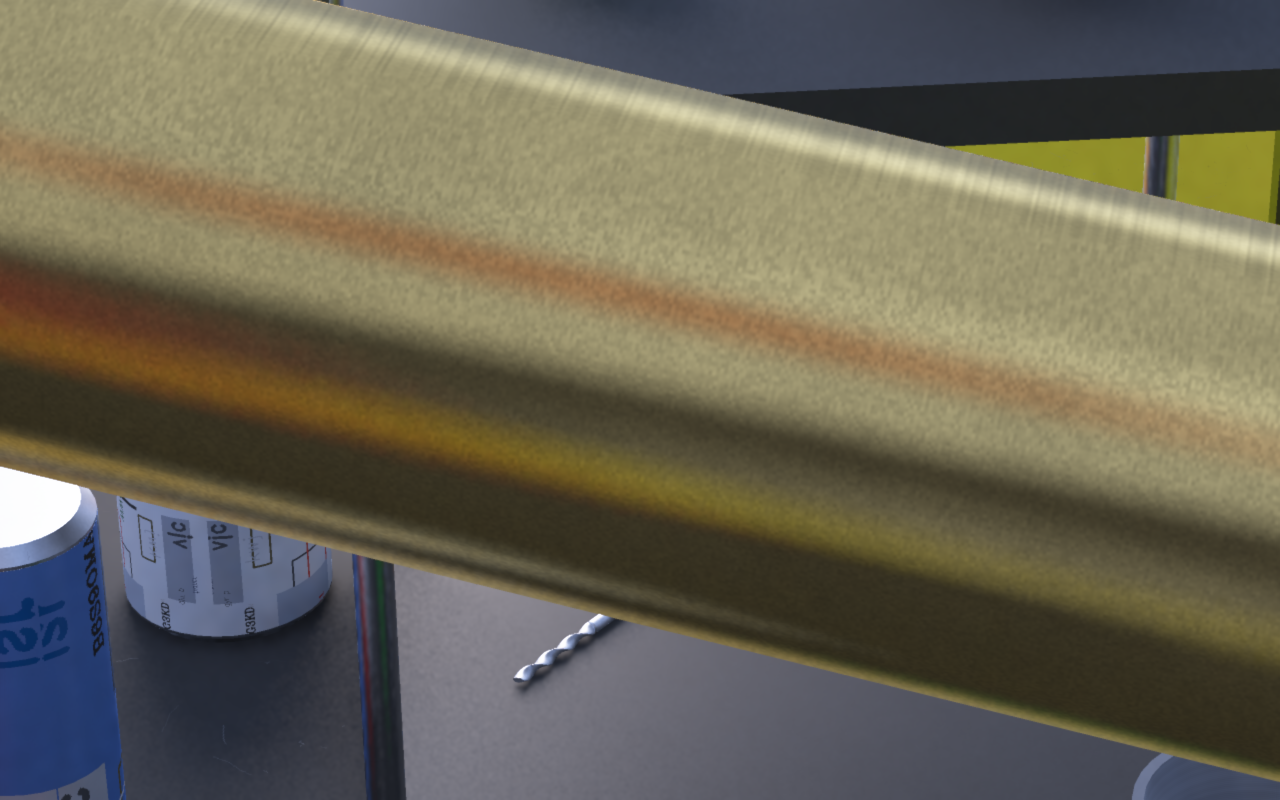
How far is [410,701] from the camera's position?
115.0 centimetres

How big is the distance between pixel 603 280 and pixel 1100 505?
6.4 centimetres

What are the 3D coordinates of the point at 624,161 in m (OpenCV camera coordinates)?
(-0.002, -0.028, 0.459)

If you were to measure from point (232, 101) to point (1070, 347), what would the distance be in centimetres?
10.4

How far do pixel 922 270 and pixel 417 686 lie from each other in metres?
0.718

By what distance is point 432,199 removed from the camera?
1.493ft

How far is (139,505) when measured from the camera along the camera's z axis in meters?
1.189

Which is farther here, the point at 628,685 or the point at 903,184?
the point at 628,685

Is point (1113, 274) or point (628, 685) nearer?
point (1113, 274)

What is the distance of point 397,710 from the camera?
39.49 inches

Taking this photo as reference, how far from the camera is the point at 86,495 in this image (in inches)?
40.69

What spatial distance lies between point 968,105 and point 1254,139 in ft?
8.477

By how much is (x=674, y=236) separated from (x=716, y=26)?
511mm

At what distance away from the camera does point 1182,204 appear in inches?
18.44

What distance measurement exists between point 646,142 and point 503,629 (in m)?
0.730

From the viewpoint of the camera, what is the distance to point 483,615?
3.904ft

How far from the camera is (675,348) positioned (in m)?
0.451

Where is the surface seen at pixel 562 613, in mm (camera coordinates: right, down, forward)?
(-24, 66, 1190)

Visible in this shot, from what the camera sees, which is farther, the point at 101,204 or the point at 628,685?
the point at 628,685

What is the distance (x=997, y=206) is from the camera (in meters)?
0.460

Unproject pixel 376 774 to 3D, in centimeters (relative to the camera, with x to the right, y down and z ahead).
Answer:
(-6.9, 9.8, 101.1)
